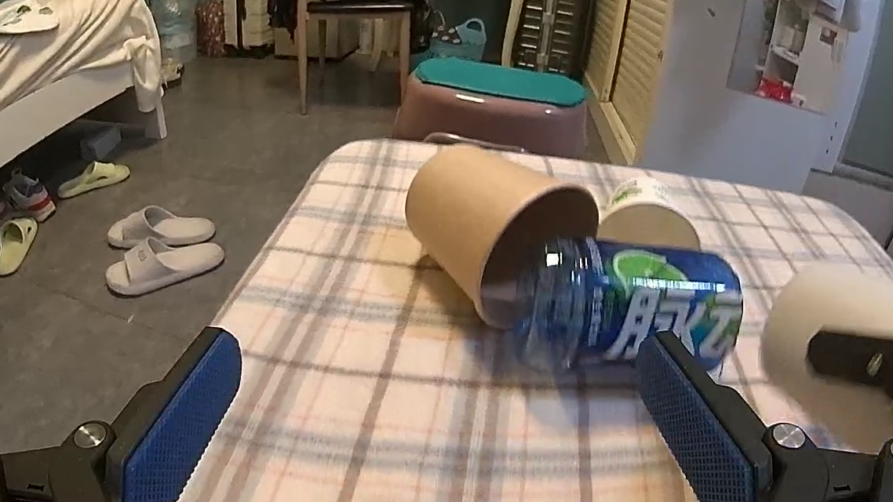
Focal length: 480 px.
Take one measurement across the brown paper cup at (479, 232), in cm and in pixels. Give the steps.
Actual size ≈ 7.3 cm
Endpoints: (444, 270), (536, 171)
Size in pixels = √((536 - 444)² + (270 - 171)²) = 135 px
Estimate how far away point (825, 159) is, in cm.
120.4
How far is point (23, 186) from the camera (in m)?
1.049
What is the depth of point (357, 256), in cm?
31.1
